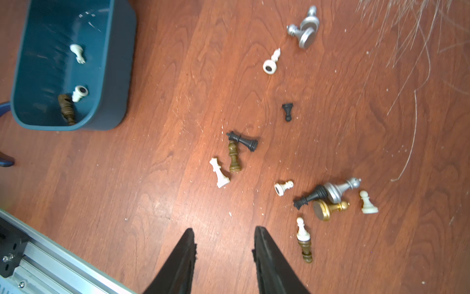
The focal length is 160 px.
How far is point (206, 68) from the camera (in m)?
0.269
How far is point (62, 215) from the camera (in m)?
0.289
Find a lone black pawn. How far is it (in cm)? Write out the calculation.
Location: (287, 111)
Opposite edges: (287, 103), (287, 121)
Size in the image = 121 - 103 = 18 px
Actual size ~ 2.4 cm
Depth = focal length * actual size / size in the image = 160 * 2.4 / 18 = 21.3 cm
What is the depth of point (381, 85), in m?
0.222
